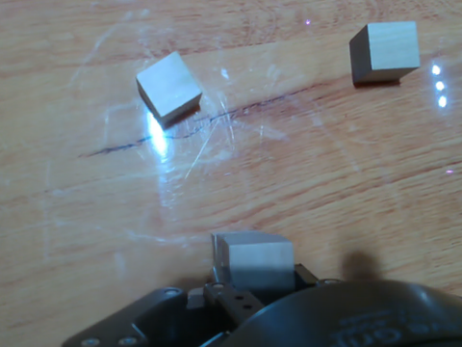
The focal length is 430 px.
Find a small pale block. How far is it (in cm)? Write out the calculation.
Location: (384, 46)
Edge pixels: (382, 22), (386, 80)
Size in pixels = sqrt((386 - 382)^2 + (80 - 22)^2) = 58 px
Physical size ≈ 3.7 cm
Distance from the camera = focal length * physical size / size in pixels = 430 * 3.7 / 58 = 27.4 cm
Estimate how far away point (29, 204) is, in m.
0.29
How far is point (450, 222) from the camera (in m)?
0.29
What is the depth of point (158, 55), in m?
0.29
